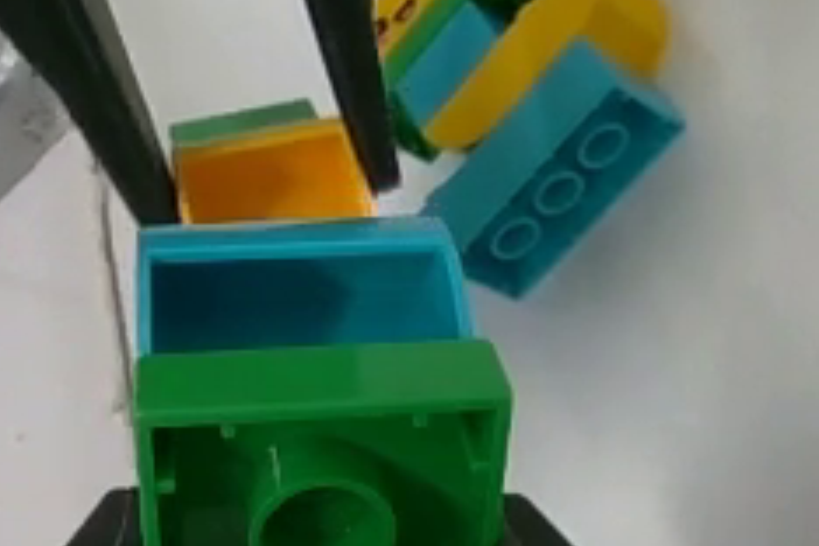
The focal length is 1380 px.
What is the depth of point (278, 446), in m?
0.115
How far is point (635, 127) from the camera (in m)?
0.335
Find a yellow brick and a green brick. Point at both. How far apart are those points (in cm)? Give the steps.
Yellow brick: pixel (295, 173), depth ≈ 22.4 cm
Green brick: pixel (316, 481), depth ≈ 11.3 cm
Difference in the image plane ≈ 3.8 cm
Depth difference = 22.4 − 11.3 = 11.1 cm
Total distance = √(difference in the image plane² + depth difference²) = √(3.8² + 11.1²) = 11.7 cm
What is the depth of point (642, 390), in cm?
32.7
